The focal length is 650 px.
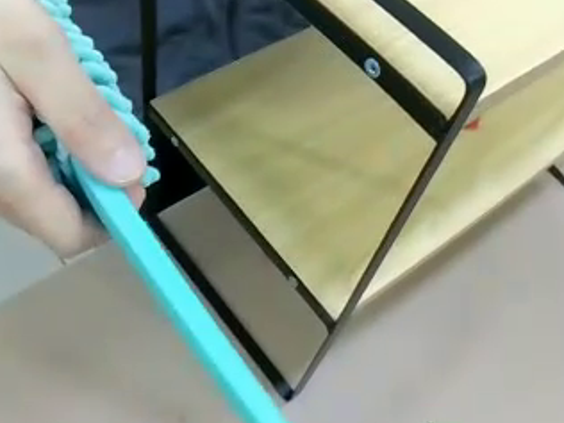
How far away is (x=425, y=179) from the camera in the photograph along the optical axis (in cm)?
25.5

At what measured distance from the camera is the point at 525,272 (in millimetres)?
609

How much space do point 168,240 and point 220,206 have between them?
6.0 cm

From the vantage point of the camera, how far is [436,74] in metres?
0.234

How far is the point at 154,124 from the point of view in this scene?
44.9cm

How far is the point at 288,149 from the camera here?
43.3 centimetres

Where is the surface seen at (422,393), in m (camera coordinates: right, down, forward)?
(0.121, 0.151, 0.525)

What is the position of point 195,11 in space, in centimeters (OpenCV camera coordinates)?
(-8.4, -20.4, 63.6)

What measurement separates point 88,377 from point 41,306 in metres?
0.076

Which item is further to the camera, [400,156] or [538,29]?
[400,156]

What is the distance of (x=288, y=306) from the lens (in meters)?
0.550

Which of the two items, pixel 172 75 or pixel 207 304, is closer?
pixel 207 304

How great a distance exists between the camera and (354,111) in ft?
1.512

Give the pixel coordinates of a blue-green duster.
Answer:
(174,293)

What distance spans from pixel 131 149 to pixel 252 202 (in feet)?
0.622

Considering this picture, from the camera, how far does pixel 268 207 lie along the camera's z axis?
406 millimetres

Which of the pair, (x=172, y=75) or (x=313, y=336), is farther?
(x=172, y=75)

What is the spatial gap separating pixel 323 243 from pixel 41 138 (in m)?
0.212
